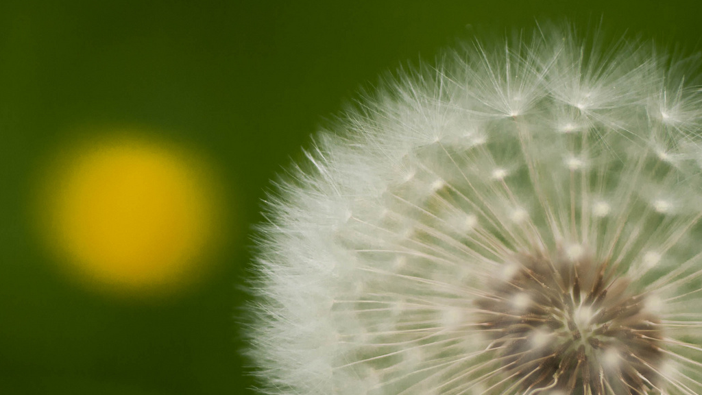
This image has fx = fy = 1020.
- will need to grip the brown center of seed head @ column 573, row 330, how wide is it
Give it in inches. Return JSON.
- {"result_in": 0.5}
